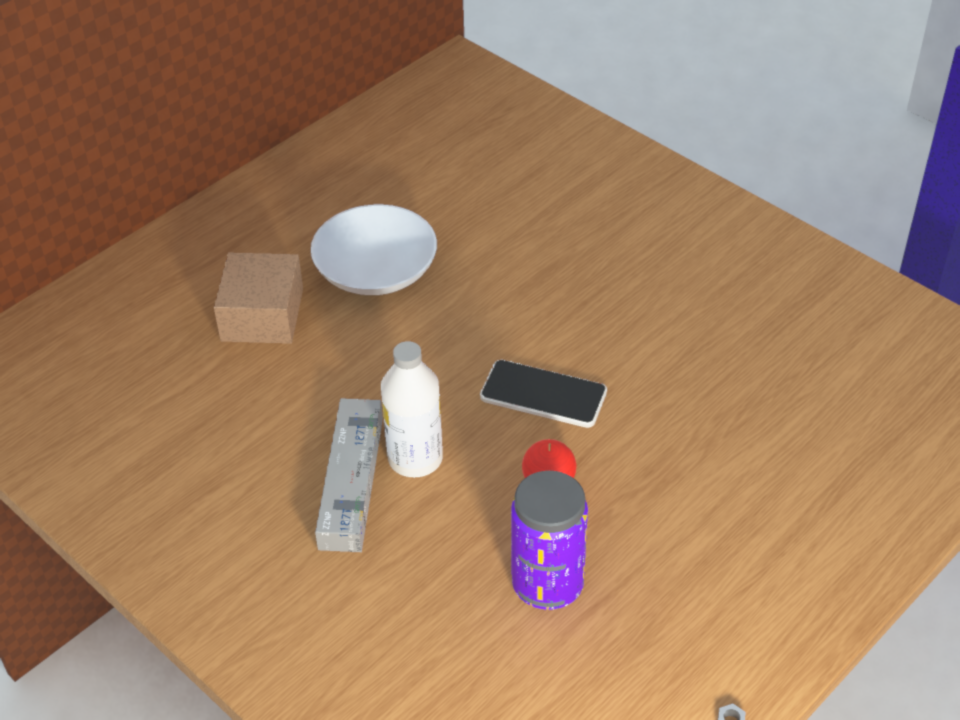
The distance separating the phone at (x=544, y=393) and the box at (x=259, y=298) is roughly 0.37 metres.
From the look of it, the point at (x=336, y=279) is 1.93 metres from the camera.
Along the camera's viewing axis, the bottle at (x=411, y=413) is 1.64 metres out.
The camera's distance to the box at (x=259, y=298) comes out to 1.84 metres.
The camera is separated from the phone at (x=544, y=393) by 1.79 metres.
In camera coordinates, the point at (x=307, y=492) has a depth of 1.71 metres.
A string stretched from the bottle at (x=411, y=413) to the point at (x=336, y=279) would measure 0.35 metres.
